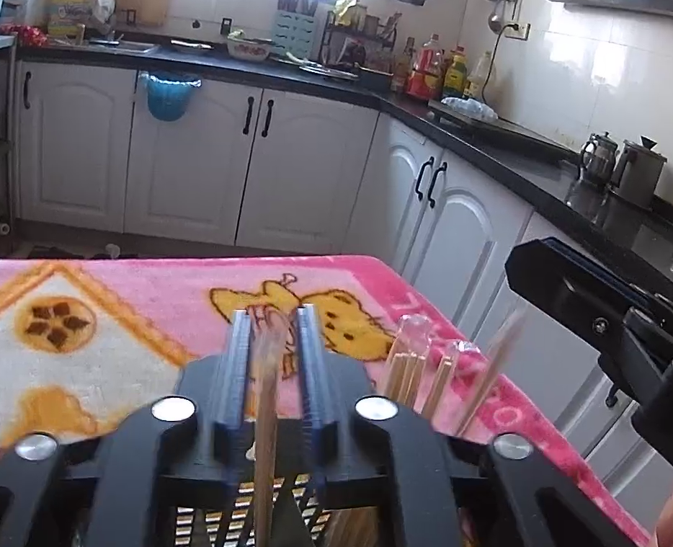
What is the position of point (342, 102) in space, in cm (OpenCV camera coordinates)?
(3.1, -56.5, 140.8)

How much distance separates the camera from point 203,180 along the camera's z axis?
1.422 meters

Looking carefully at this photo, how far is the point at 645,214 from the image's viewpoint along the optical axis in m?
0.930

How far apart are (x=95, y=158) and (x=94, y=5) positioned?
0.626 meters

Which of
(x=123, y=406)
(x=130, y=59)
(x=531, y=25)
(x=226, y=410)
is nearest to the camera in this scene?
(x=226, y=410)

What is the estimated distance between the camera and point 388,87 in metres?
1.681

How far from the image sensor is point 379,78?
1641mm

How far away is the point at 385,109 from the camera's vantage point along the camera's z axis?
139.8 cm

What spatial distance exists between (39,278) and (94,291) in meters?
0.073

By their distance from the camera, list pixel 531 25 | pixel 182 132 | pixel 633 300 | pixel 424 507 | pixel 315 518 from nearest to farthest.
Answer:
1. pixel 424 507
2. pixel 633 300
3. pixel 315 518
4. pixel 182 132
5. pixel 531 25

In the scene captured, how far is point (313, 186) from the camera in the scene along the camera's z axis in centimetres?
153.9

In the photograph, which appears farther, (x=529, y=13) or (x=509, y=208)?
(x=529, y=13)

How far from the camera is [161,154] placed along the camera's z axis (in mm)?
1330

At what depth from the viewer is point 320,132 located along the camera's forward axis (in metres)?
1.440

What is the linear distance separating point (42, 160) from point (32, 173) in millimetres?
63

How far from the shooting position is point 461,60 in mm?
1697

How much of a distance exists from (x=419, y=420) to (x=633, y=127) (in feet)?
4.586

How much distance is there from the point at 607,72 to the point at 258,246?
1.387 m

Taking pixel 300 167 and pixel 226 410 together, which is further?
pixel 300 167

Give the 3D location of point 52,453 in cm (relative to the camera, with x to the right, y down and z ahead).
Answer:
(-4.6, 3.2, 5.9)

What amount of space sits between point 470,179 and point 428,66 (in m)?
0.835

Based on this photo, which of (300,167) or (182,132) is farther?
(300,167)

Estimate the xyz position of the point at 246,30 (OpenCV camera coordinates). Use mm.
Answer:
(-358, -1030, 1662)
